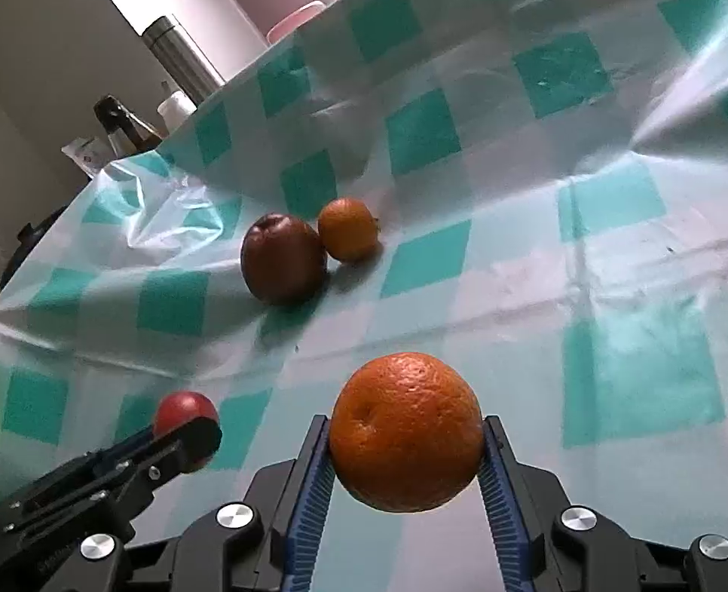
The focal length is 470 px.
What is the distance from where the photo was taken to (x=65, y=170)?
0.889 metres

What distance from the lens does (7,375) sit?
0.306 metres

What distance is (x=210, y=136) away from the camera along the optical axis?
46.0cm

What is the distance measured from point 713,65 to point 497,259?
0.573 feet

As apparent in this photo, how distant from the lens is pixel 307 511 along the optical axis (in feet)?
0.282

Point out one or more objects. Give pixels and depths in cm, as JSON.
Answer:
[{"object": "big orange", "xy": [405, 432], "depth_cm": 9.7}]

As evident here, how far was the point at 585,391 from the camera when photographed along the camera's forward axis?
0.481 ft

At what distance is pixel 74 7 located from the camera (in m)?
0.646

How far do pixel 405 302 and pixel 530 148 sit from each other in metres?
0.129

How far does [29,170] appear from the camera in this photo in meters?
0.890

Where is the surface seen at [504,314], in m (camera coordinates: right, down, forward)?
(0.063, 0.008, 0.201)

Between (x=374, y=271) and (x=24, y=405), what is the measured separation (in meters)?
0.310

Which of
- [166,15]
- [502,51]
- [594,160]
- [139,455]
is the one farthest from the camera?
[166,15]

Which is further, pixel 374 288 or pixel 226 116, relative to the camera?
pixel 226 116

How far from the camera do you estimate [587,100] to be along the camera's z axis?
25.1 centimetres

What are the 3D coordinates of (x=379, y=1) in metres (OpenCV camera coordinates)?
(0.008, -0.247, 0.332)

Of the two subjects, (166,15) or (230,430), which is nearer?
(230,430)

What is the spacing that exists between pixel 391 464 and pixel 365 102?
322mm
